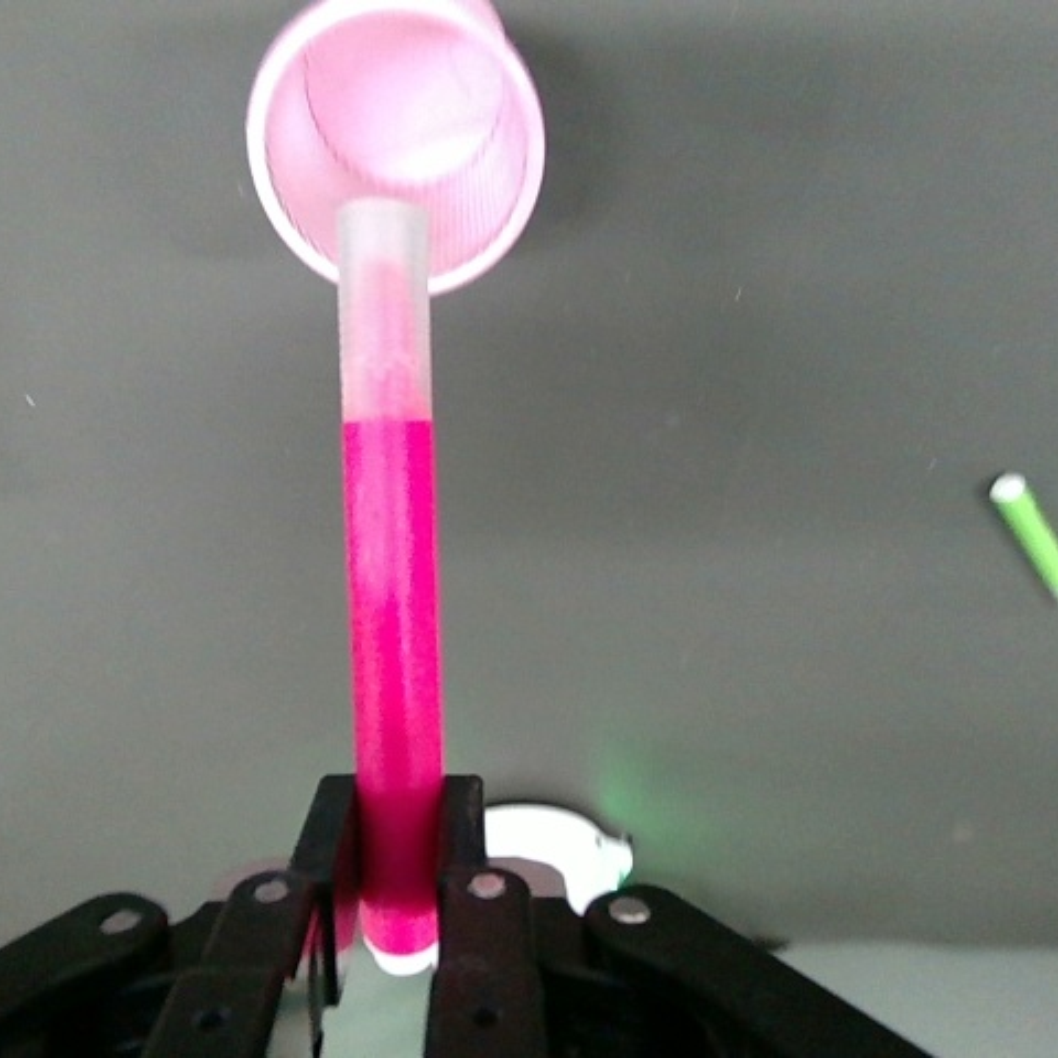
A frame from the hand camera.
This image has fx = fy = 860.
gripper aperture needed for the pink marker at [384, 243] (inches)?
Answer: 0.6 in
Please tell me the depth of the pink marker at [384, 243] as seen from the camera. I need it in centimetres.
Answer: It's about 14.1 cm away.
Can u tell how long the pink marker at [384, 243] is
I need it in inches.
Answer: It's 5.2 in long.
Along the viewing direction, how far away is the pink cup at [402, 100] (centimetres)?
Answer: The camera is 33.3 cm from the pink cup at [402, 100].
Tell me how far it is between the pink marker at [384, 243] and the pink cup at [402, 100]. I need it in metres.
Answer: ~0.229 m
